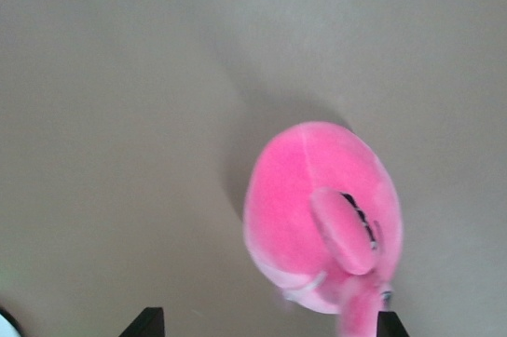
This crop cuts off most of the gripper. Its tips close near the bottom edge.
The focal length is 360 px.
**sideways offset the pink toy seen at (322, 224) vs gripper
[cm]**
2.9 right

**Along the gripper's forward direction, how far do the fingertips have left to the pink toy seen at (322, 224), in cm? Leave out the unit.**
7.0

